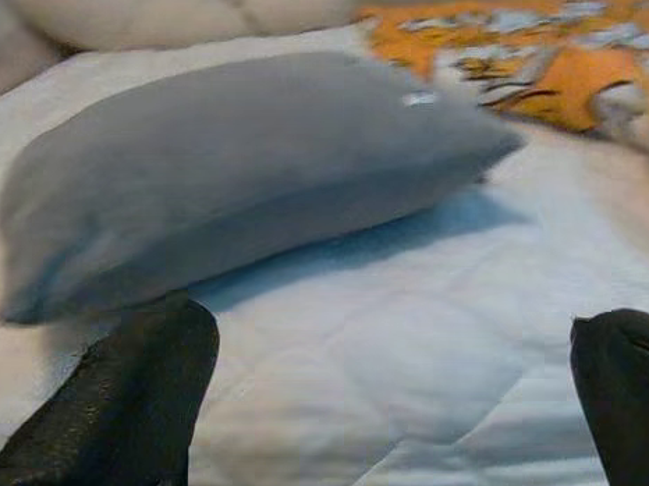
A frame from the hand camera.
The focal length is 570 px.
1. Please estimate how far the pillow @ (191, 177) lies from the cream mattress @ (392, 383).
roughly 0.189 m
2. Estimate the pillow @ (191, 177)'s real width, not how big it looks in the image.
roughly 0.153 m
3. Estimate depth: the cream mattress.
roughly 0.378 m
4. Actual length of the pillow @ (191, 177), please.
roughly 0.319 m
